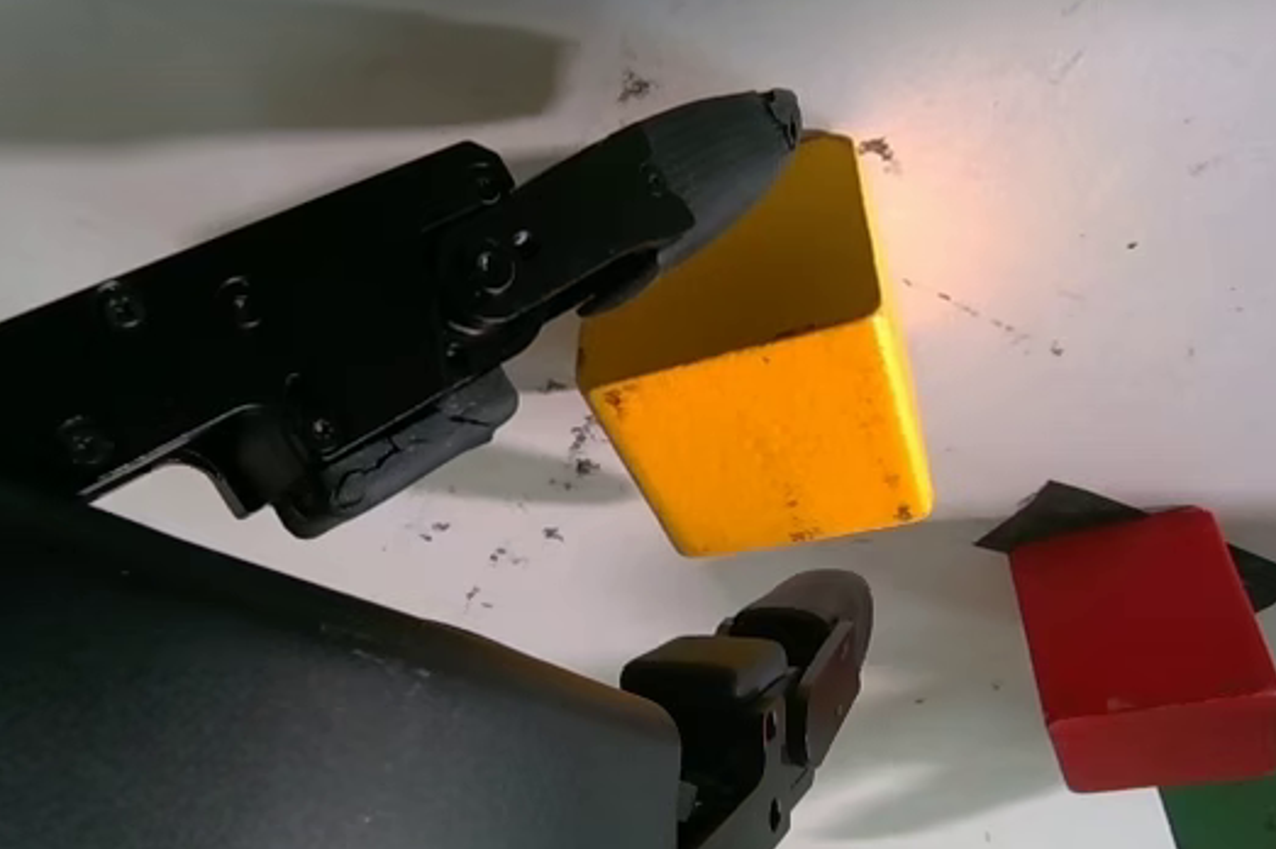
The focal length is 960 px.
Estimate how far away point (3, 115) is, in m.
0.169
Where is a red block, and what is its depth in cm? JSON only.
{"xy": [1157, 679], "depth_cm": 20.4}
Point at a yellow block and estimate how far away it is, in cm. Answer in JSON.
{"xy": [745, 389], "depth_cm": 14.1}
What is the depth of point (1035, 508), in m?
0.229
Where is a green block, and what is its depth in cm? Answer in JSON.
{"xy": [1272, 840], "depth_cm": 27.2}
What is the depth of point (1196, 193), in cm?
16.4
